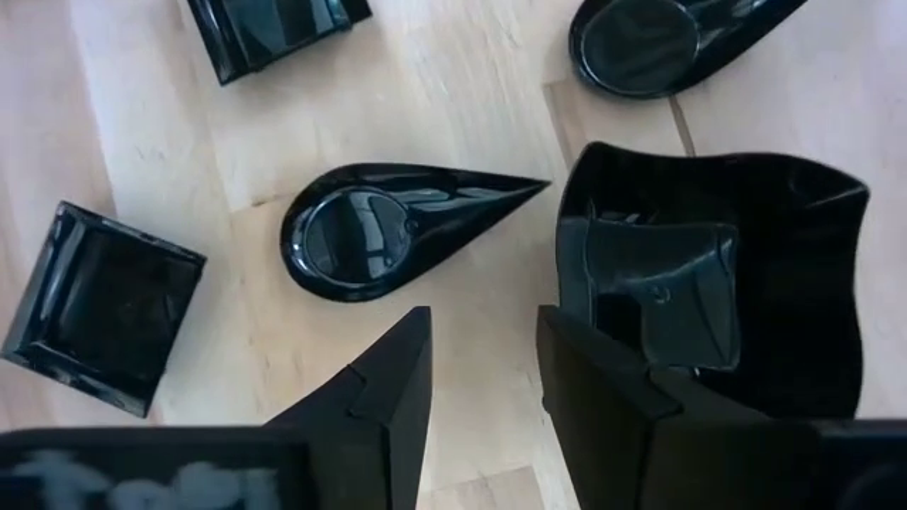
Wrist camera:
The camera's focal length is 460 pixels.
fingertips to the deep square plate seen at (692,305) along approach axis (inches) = 2
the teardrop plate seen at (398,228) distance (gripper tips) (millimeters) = 69
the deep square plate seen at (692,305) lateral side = right
